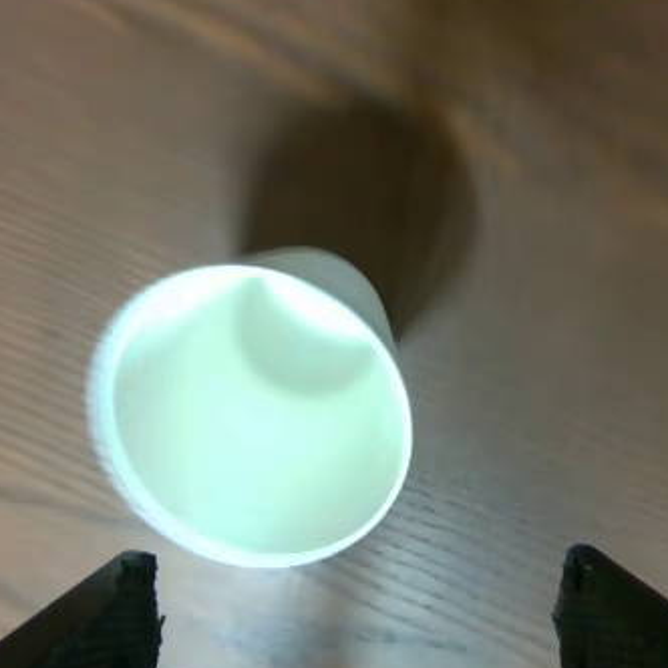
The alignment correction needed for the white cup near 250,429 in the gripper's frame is 29 mm to the left and 41 mm down.
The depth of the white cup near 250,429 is 207 mm.
